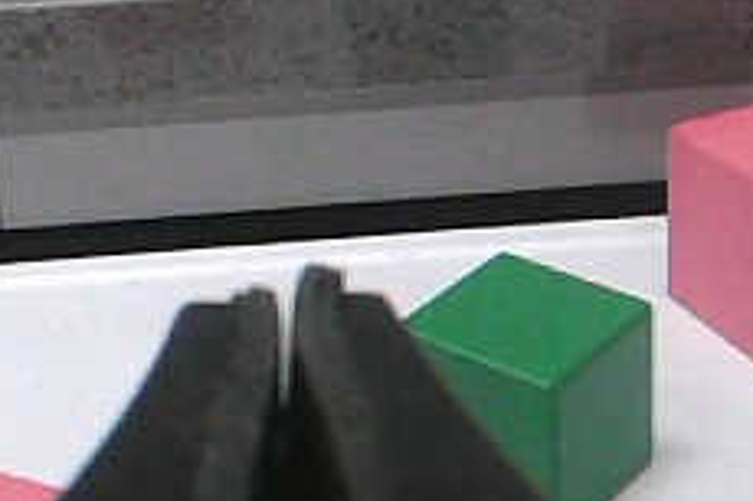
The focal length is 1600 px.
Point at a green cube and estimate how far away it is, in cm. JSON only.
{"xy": [541, 371], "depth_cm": 38.9}
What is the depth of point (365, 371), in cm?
10.6
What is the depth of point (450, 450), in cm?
9.4
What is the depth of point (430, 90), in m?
0.544
